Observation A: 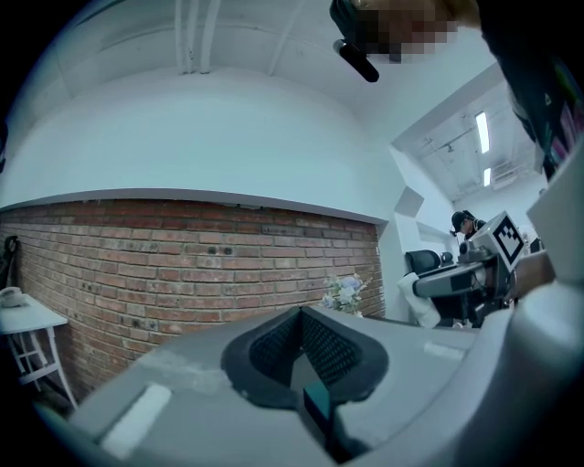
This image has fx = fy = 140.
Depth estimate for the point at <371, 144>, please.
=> Seen from the camera, the point at <371, 144> lies at a depth of 99.5 cm.
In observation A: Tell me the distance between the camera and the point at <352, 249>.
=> Judging by eye, the point at <352, 249> is 84.2 cm from the camera.
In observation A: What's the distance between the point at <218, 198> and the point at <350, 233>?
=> In the real scene, the point at <218, 198> and the point at <350, 233> are separated by 79.1 cm, point to point.
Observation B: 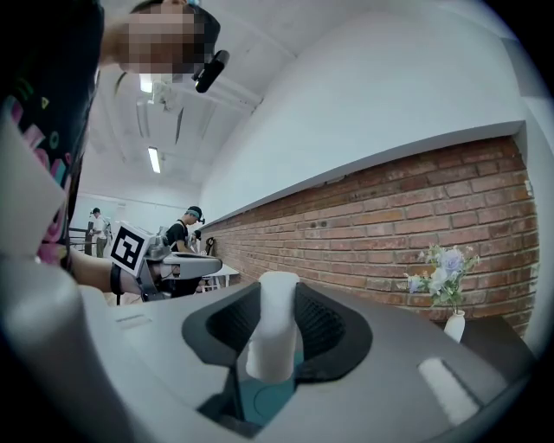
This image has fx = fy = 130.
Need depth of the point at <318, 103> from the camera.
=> Measured from the camera, the point at <318, 103> is 60.4 cm away.
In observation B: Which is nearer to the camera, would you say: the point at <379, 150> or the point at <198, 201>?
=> Comparing the point at <379, 150> with the point at <198, 201>, the nearer to the camera is the point at <379, 150>.
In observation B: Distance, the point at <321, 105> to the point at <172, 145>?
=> From the point at <321, 105> to the point at <172, 145> it is 320.2 cm.
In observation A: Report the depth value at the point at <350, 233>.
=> Looking through the camera, the point at <350, 233> is about 87.4 cm away.
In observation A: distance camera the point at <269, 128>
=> The point at <269, 128> is at a depth of 68.3 cm.
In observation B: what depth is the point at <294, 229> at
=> The point at <294, 229> lies at roughly 83.0 cm from the camera.
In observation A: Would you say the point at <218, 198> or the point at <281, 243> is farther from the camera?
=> Of the point at <218, 198> and the point at <281, 243>, the one sitting further away is the point at <281, 243>.
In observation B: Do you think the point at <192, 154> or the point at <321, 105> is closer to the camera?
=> For the point at <192, 154> versus the point at <321, 105>, closer to the camera is the point at <321, 105>.
